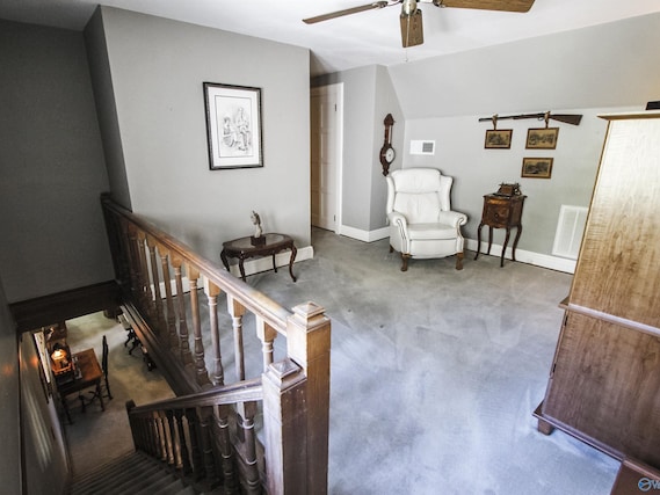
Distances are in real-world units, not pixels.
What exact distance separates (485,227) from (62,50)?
470 cm

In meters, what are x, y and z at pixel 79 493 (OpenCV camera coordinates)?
(-1.80, 1.76, 2.39)

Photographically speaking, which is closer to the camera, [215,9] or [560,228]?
[215,9]

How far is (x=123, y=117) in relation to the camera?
259 cm

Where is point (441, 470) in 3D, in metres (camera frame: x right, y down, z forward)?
(0.49, 0.99, 1.55)

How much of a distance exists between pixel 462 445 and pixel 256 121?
3.03m

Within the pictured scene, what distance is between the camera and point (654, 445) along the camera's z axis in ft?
4.85

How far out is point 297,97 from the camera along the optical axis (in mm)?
3577

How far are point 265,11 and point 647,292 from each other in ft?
9.15

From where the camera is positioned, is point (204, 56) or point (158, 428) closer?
point (158, 428)

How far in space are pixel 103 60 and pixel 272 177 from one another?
1.67m

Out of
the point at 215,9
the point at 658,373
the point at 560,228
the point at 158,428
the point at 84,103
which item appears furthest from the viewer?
the point at 560,228

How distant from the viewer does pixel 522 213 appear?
4.04 meters

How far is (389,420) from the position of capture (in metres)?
1.81

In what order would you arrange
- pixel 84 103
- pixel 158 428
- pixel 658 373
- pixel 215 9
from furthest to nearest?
1. pixel 84 103
2. pixel 215 9
3. pixel 158 428
4. pixel 658 373

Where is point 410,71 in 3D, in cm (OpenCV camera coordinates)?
(95, -210, 415)

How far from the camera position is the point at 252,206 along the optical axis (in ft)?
11.5

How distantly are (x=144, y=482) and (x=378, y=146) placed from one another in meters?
4.16

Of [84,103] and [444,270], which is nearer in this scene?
[84,103]

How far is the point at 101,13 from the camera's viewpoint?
7.78 feet

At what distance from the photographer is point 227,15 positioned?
8.56 ft

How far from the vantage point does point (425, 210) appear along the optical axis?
424cm

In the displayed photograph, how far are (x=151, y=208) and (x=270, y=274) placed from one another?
1367 millimetres
